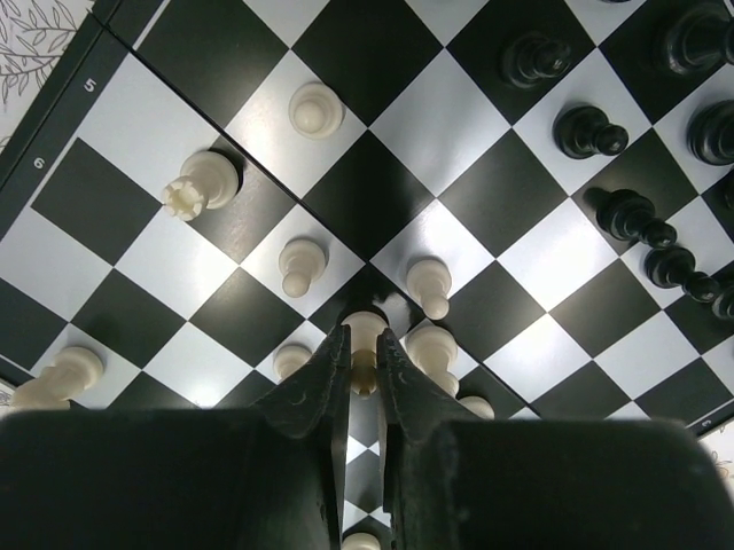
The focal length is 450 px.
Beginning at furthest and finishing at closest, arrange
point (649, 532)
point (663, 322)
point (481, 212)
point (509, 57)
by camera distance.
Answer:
point (663, 322) > point (481, 212) > point (509, 57) > point (649, 532)

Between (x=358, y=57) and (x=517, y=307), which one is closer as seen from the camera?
(x=358, y=57)

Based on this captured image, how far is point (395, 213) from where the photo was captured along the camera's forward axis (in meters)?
0.149

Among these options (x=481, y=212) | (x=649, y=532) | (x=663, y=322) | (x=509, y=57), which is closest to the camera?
(x=649, y=532)

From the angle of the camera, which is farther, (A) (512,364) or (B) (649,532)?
(A) (512,364)

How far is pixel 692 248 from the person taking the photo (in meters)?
0.157

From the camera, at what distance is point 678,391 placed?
18.6 cm

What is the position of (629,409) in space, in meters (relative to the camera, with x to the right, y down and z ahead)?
(0.112, 0.056, 0.190)

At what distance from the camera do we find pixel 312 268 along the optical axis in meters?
0.145

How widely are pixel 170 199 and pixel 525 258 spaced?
11.6 cm

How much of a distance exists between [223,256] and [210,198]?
1.13 inches

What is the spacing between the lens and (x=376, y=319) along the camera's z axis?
16.4cm

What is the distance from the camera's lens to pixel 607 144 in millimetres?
119

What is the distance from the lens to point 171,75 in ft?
0.426

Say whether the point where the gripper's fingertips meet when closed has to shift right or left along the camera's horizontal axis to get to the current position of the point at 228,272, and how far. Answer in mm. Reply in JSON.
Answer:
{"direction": "left", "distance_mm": 47}

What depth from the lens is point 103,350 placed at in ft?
0.561

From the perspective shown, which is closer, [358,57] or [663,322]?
[358,57]

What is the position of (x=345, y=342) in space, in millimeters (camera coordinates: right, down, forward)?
(-7, 18, 127)

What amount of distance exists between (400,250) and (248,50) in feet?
0.253

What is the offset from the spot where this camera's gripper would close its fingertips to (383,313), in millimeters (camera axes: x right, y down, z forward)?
(7, -7, 17)

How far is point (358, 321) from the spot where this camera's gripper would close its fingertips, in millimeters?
14

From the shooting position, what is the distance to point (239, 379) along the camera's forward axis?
0.178 m

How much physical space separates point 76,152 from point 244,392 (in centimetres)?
10.4

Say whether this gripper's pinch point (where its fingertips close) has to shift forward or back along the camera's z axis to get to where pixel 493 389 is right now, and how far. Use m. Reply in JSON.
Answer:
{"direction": "forward", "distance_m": 0.033}

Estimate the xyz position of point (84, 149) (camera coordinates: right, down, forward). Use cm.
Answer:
(-8.9, -4.1, 13.9)

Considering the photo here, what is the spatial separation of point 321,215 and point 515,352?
0.092m

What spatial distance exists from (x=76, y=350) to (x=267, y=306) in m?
0.076
